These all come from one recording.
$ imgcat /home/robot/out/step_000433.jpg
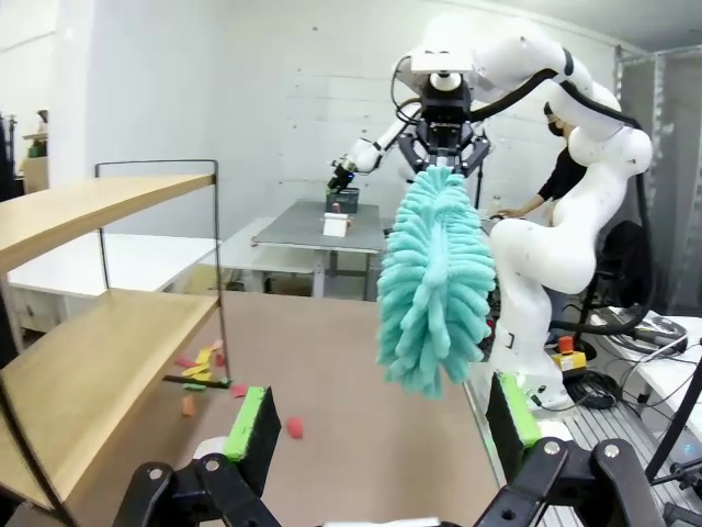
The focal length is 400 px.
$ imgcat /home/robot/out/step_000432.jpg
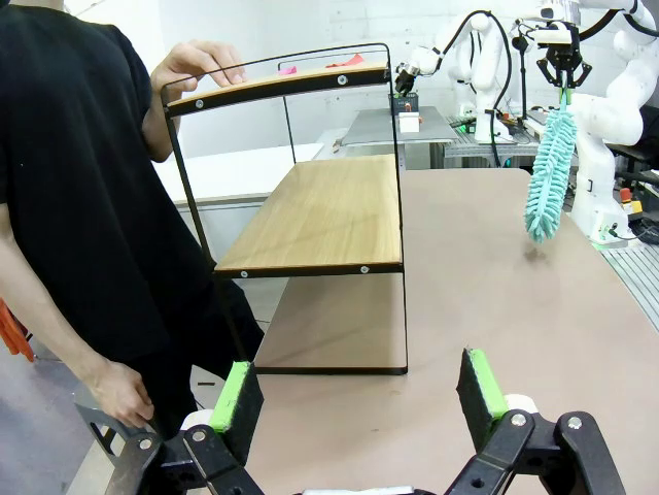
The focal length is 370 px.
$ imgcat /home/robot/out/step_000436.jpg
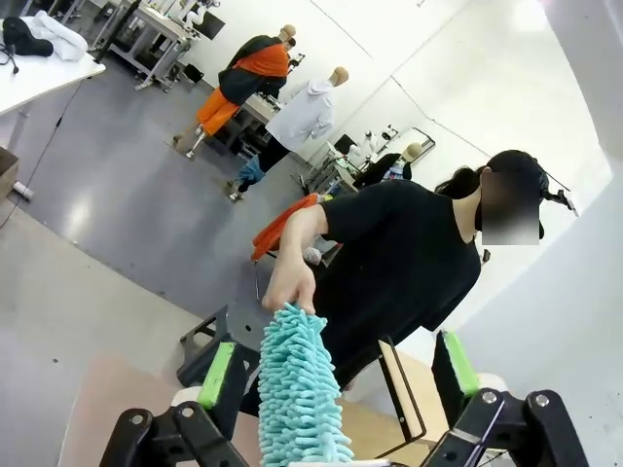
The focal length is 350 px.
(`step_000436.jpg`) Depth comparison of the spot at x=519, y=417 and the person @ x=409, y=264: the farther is the person @ x=409, y=264.
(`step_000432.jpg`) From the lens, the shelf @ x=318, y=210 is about 488 millimeters away.
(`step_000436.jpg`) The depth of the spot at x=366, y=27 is 5141 millimeters.
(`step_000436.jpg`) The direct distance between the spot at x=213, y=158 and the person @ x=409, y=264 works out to 3493 millimeters.
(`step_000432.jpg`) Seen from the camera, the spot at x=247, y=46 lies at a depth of 2611 millimeters.
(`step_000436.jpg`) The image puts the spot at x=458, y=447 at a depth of 75 millimeters.
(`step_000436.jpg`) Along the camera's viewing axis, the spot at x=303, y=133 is 3226 millimeters out.
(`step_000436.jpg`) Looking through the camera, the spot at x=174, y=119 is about 3840 millimeters away.
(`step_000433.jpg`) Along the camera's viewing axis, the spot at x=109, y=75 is 1548 millimeters out.
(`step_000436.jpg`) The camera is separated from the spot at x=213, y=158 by 3884 millimeters.
